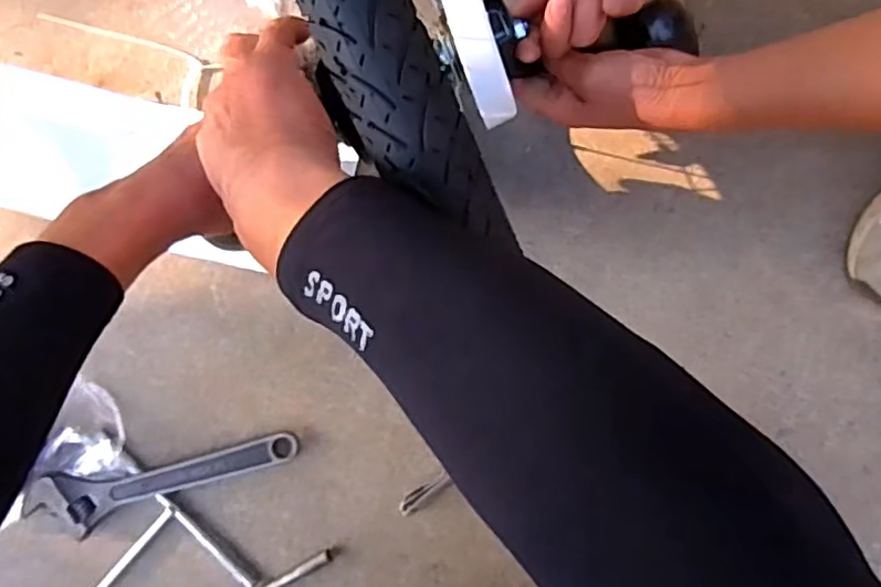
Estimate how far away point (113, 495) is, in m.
0.57
